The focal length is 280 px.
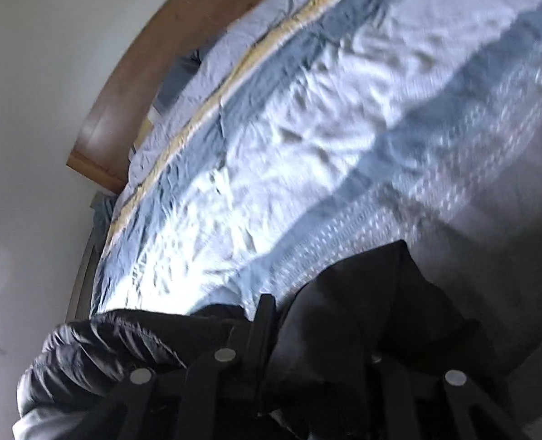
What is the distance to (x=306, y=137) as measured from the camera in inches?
13.33

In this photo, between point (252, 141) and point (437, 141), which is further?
point (252, 141)

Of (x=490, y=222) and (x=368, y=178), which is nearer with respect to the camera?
(x=490, y=222)

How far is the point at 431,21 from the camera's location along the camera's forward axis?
0.897ft

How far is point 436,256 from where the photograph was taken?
15.5cm

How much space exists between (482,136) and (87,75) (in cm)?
174.3

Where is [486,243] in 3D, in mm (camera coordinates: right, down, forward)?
(129, 13, 131)

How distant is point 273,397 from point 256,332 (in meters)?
0.027

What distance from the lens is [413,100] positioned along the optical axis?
0.225 metres

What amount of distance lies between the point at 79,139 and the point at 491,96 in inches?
73.51

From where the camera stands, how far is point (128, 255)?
2.652ft

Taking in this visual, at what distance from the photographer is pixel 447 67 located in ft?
0.685

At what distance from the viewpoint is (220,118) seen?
2.337 ft

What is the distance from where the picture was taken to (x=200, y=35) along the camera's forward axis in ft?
3.782

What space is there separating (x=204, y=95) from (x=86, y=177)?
106.0cm

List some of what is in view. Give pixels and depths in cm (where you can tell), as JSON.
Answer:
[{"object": "black puffy jacket", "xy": [348, 323]}, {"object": "brown headboard", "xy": [175, 33], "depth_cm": 112.6}, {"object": "bed cover", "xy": [393, 115], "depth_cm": 23.8}]

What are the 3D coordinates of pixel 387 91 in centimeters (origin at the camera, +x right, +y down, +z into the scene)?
(12.3, -14.2, 26.1)

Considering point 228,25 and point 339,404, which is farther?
point 228,25
